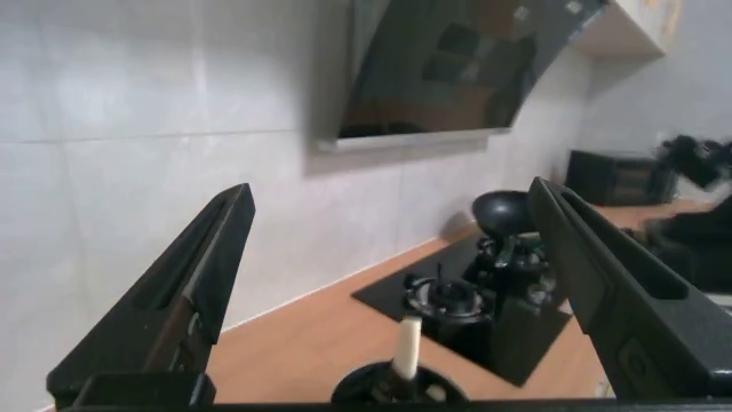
Question: What distance separates the round metal burner near (444, 294) from the camera? (Unit: inches) Use a full sentence.
Answer: Measured from the camera, the round metal burner near (444, 294) is 36.7 inches away.

Question: The spot at pixel (631, 73) further away than the spot at pixel (316, 84)? True or false?
Answer: True

Question: I'd like the distance from the camera to the spot at pixel (542, 341). (Unit: inches) Use a full sentence.
Answer: The range from the camera to the spot at pixel (542, 341) is 32.3 inches.

Question: How far back from the lens is the spot at pixel (437, 269)? (Unit: inches) Use a full sentence.
Answer: In this image, the depth of the spot at pixel (437, 269) is roughly 42.9 inches.

Question: Given the spot at pixel (522, 346) and the spot at pixel (684, 32), return the one closer to the camera. Use a full sentence.
Answer: Looking at the spot at pixel (522, 346) and the spot at pixel (684, 32), the camera sits closer to the spot at pixel (522, 346).

Question: What's the depth to the spot at pixel (105, 29)? (Unit: inches) Use a full sentence.
Answer: From the lens, the spot at pixel (105, 29) is about 21.1 inches away.

